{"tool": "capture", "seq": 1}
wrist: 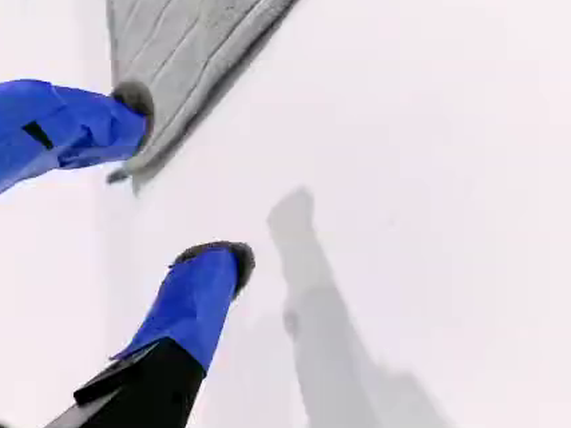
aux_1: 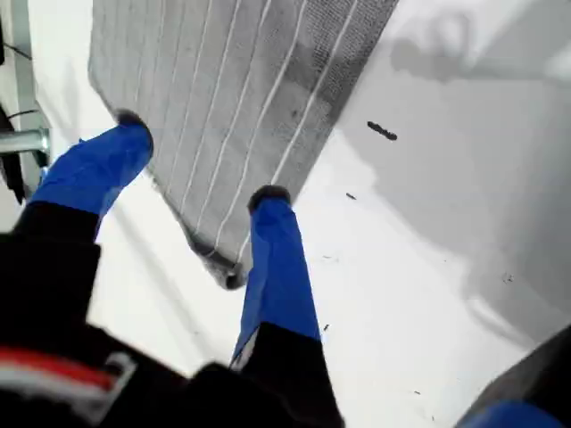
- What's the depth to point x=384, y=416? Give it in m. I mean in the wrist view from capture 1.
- 0.136 metres
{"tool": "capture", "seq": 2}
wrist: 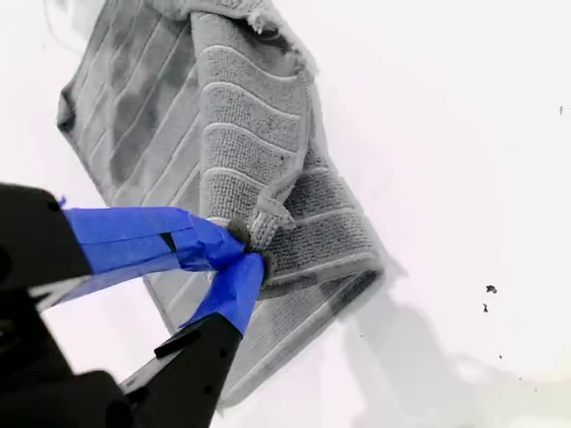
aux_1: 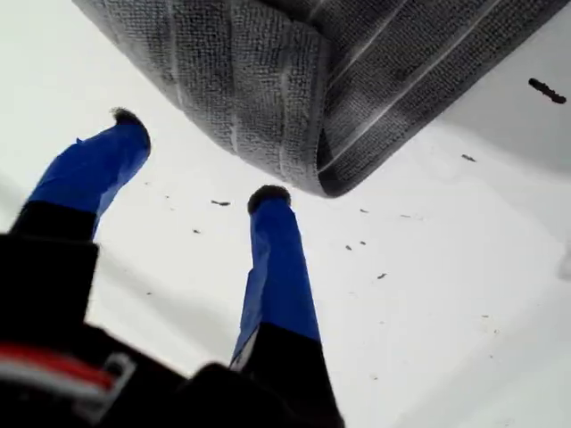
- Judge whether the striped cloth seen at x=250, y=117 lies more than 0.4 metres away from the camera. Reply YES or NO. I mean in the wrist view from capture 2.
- NO
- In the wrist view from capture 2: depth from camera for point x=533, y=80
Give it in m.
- 0.161 metres
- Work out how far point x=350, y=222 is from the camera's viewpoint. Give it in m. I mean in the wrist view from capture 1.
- 0.149 metres
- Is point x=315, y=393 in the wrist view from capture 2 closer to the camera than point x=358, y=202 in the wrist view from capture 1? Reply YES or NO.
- NO
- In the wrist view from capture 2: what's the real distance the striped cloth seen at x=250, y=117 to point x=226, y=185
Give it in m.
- 0.038 metres
